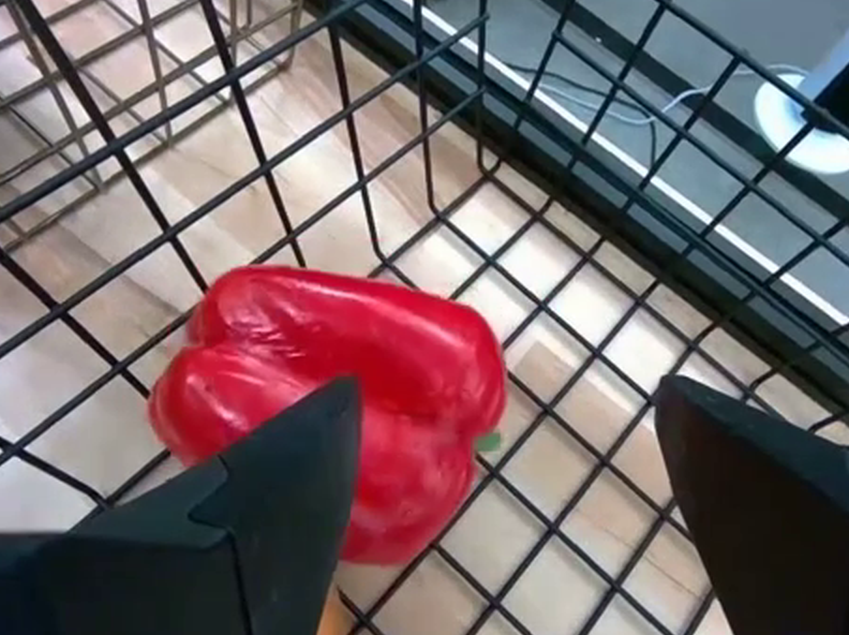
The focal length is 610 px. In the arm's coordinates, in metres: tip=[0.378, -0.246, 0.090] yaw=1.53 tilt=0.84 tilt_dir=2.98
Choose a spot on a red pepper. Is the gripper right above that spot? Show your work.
Red pepper: at (405, 375)
Going straight down, the gripper lands at: (488, 462)
Offset right in the image ≈ -0.022 m
Offset up in the image ≈ 0.015 m
Image right, in the arm's axes = (cos(yaw), sin(yaw)) = (cos(1.53), sin(1.53)) = (0.041, 0.999)
Image up, in the arm's axes = (-sin(yaw), cos(yaw)) = (-0.999, 0.041)
Move = offset right · image right + offset up · image up = -0.022 · (0.041, 0.999) + 0.015 · (-0.999, 0.041) = (-0.016, -0.021) m
New position = tip + move = (0.378, -0.246) + (-0.016, -0.021) = (0.362, -0.267) m
Length of the move = √((-0.016)² + (-0.021)²) = 0.026 m
Lined up (within 0.02 m)? 0.026 ≥ 0.02, so no
